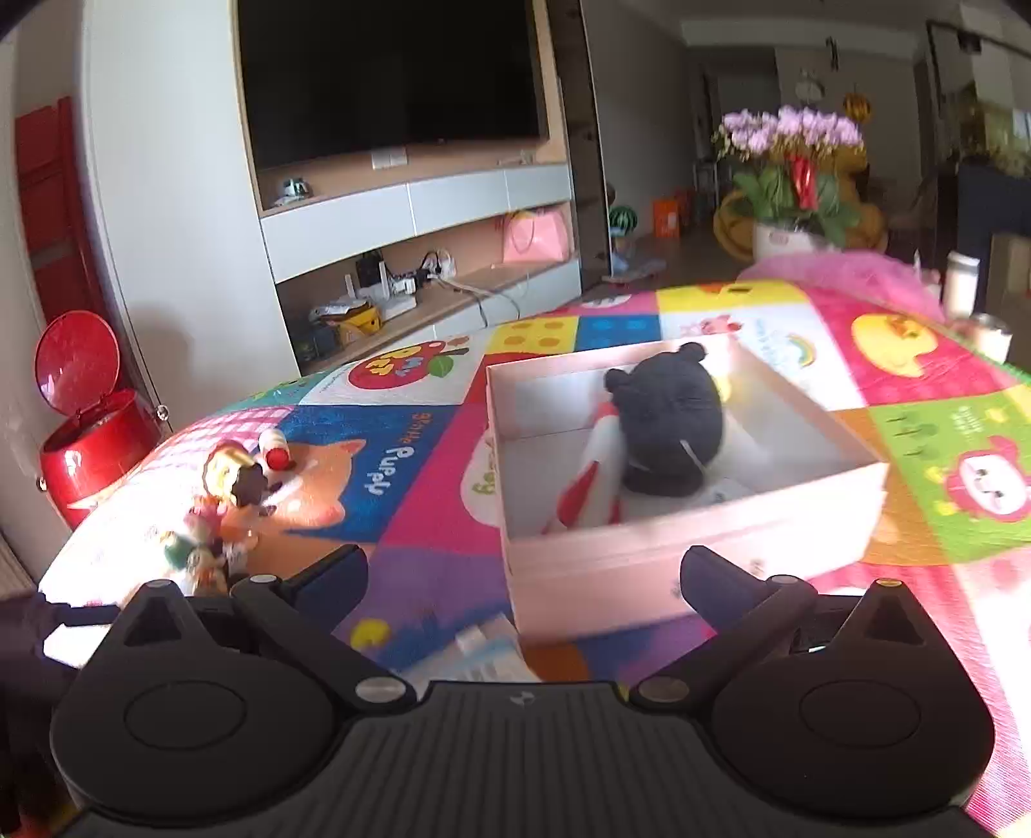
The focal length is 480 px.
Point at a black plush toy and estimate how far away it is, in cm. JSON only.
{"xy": [667, 419], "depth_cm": 28.9}
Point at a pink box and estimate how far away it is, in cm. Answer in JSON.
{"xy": [623, 586], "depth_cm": 20.2}
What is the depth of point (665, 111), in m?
3.820
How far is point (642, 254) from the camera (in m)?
3.210
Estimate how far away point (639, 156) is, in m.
3.562
